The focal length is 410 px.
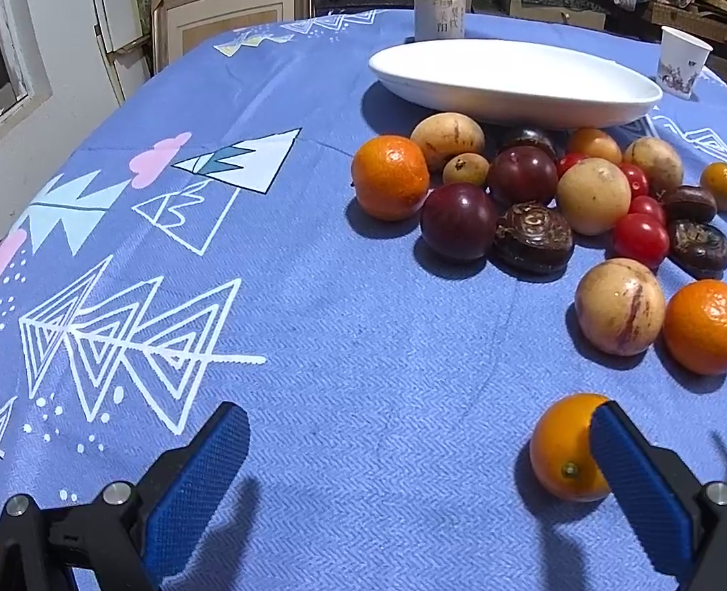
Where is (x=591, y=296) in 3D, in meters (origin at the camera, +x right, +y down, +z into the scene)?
(0.095, 0.001, 0.155)

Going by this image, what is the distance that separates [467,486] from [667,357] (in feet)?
0.372

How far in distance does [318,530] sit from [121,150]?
38.2cm

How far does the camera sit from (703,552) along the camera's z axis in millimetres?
41

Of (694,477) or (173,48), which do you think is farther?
(173,48)

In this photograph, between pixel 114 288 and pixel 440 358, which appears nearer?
pixel 440 358

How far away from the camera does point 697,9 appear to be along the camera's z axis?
0.795 m

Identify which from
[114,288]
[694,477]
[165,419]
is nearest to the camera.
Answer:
[694,477]

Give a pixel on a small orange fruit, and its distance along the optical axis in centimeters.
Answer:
[566, 447], 11.0 centimeters

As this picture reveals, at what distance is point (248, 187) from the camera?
272 millimetres

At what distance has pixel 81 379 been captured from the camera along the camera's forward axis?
180mm

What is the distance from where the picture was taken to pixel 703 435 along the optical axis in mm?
125

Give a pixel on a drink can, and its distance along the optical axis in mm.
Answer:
[440,11], 413 mm

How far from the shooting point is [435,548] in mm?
120

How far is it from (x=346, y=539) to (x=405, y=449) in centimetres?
4.1

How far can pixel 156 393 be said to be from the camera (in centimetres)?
17.2

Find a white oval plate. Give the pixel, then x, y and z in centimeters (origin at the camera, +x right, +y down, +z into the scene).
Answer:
(515, 81), at (14.9, -21.8, 35.8)

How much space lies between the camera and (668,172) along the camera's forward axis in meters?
0.204

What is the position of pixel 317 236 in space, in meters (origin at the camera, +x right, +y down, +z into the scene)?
(-0.026, -0.033, 0.231)

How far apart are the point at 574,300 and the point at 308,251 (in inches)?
5.54
